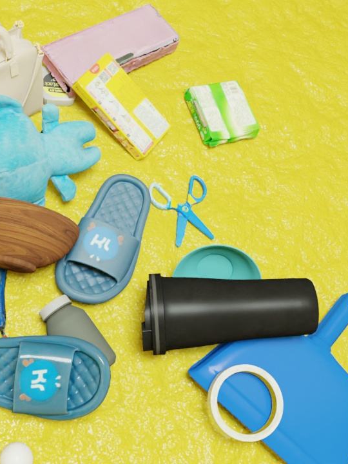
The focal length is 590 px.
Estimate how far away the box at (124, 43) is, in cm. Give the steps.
Edge pixels: (51, 73), (170, 25)
Actual size parallel to the image plane: about 20.7 cm
Apparent size = sqrt((170 - 51)^2 + (73 - 25)^2) = 128 px
Distance = focal length * actual size / apparent size = 590 * 20.7 / 128 = 95.4 cm
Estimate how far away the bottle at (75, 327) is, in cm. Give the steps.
Edge pixels: (45, 305), (113, 363)
Actual size parallel to the image plane: about 11.5 cm
Apparent size = sqrt((113 - 45)^2 + (363 - 305)^2) = 89 px
Distance = focal length * actual size / apparent size = 590 * 11.5 / 89 = 76.2 cm
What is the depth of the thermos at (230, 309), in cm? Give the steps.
Edge pixels: (144, 314), (318, 314)
Actual size parallel to the image plane: about 22.6 cm
Apparent size = 318 - 144 = 174 px
Distance = focal length * actual size / apparent size = 590 * 22.6 / 174 = 76.6 cm
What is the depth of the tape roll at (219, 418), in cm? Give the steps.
Edge pixels: (245, 363), (245, 442)
Actual size parallel to the image plane: about 10.0 cm
Apparent size = 442 - 363 = 79 px
Distance = focal length * actual size / apparent size = 590 * 10.0 / 79 = 74.7 cm
